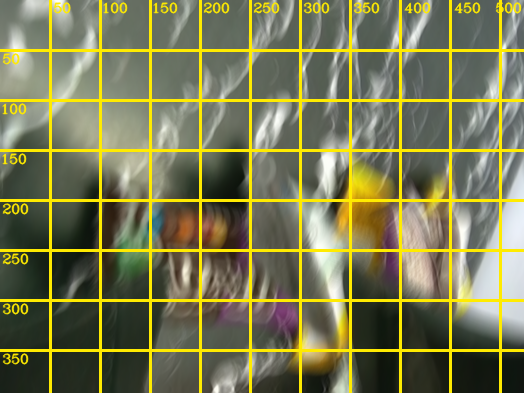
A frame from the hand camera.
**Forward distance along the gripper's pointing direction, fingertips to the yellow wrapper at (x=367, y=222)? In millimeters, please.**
The fingertips would draw even with the yellow wrapper at (x=367, y=222) after a forward move of 60 mm.

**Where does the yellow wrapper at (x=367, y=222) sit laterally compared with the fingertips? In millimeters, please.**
The lateral move that lines the hand up with the yellow wrapper at (x=367, y=222) is 65 mm right.

